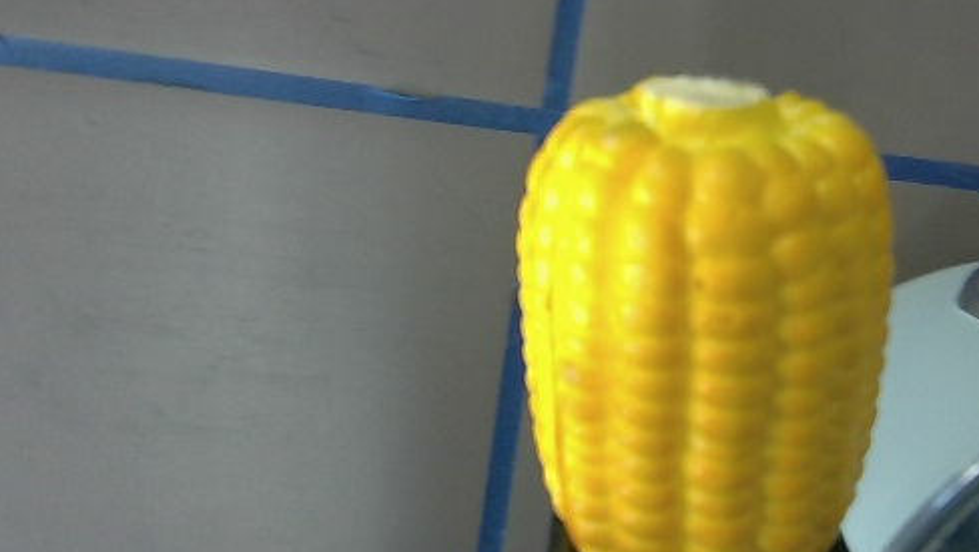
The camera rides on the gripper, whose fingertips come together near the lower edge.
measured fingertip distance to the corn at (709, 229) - 79 millimetres.
